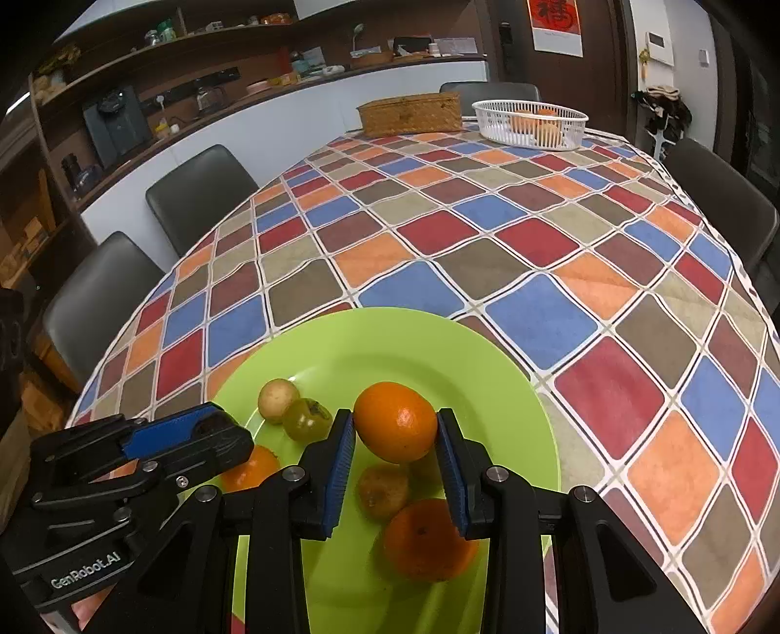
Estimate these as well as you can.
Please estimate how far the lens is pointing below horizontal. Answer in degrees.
45
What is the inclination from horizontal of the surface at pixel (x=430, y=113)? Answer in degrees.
85
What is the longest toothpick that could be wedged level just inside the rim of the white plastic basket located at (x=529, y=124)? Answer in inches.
10
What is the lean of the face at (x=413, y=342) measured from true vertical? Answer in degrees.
75
